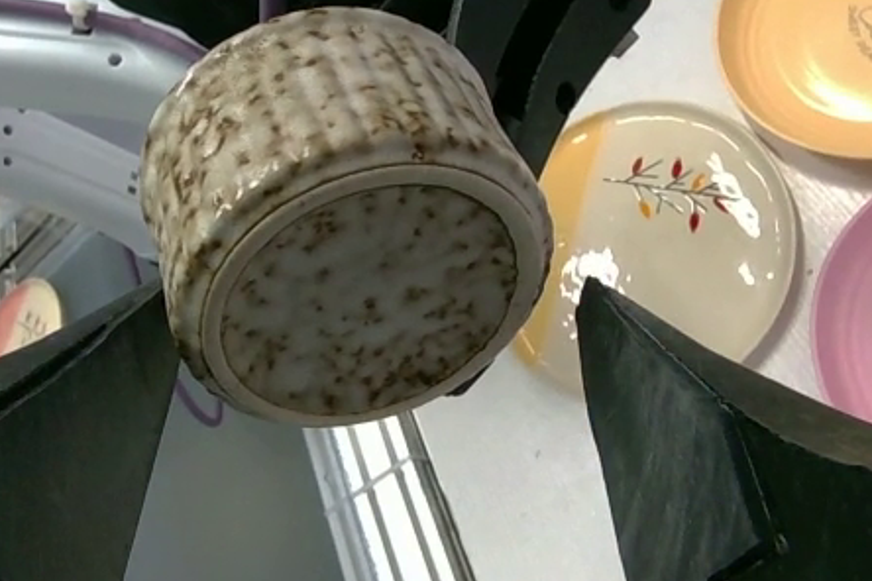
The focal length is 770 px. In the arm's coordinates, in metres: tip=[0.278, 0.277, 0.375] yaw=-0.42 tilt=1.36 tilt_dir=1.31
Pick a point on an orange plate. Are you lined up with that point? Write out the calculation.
Orange plate: at (869, 20)
Where the gripper would land if it went straight down: (378, 297)
Offset right in the image ≈ 0.088 m
Offset up in the image ≈ 0.250 m
Image right, in the arm's axes = (cos(yaw), sin(yaw)) = (cos(-0.42), sin(-0.42)) = (0.913, -0.408)
Image up, in the arm's axes = (-sin(yaw), cos(yaw)) = (0.408, 0.913)
Move = offset right × image right + offset up × image up = 0.088 × (0.913, -0.408) + 0.250 × (0.408, 0.913) = (0.182, 0.192) m
New position = tip + move = (0.278, 0.277) + (0.182, 0.192) = (0.460, 0.469) m
Length of the move = √(0.182² + 0.192²) = 0.265 m
Lined up (within 0.02 m)? 0.265 ≥ 0.02, so no
